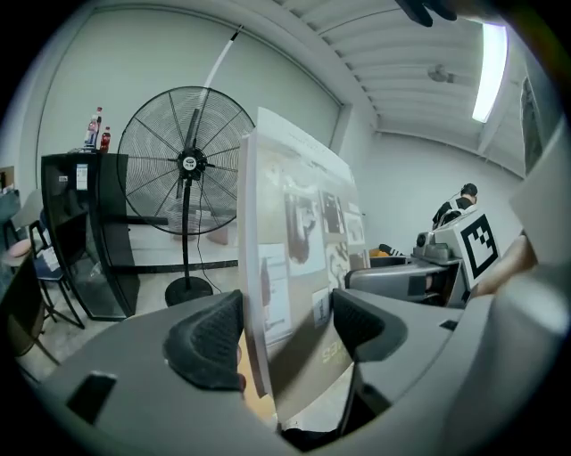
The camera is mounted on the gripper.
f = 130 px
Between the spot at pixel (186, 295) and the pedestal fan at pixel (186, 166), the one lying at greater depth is the spot at pixel (186, 295).
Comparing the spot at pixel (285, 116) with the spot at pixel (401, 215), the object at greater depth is the spot at pixel (401, 215).
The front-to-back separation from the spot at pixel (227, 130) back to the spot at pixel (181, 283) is 33.5 cm.
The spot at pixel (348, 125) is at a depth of 153.8 cm.
